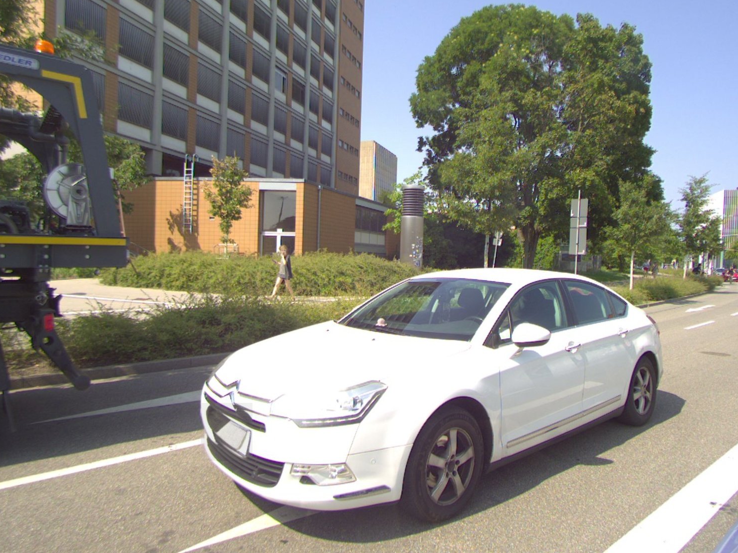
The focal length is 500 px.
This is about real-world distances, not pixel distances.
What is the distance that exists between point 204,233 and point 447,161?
17200mm

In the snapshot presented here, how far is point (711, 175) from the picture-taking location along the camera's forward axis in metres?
29.3

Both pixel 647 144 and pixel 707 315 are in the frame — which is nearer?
pixel 707 315

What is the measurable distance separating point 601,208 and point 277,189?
22.1 meters

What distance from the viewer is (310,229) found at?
25.8 meters

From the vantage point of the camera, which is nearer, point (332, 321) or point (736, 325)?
point (332, 321)

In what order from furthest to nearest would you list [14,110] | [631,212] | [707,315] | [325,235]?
1. [325,235]
2. [631,212]
3. [707,315]
4. [14,110]

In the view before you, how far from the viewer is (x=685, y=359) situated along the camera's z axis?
8079 mm

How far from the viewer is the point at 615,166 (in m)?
34.5

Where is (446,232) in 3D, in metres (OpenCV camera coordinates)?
(6.98, -3.84, 44.44)

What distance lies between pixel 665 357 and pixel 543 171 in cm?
2456

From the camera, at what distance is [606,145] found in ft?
117

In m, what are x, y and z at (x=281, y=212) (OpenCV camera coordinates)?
(-5.01, -3.55, 28.30)

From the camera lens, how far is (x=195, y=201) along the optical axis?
26.5m

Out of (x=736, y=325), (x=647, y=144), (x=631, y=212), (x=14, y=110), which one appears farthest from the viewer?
(x=647, y=144)

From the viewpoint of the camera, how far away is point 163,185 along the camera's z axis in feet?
88.4

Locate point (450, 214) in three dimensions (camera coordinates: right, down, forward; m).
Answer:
(2.16, -1.59, 13.17)

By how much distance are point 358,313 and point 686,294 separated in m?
25.9

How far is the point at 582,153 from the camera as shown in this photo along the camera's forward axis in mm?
32915

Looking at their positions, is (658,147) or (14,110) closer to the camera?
(14,110)

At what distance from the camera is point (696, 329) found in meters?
11.9

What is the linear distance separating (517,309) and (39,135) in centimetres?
515

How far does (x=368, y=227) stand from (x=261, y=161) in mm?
14998
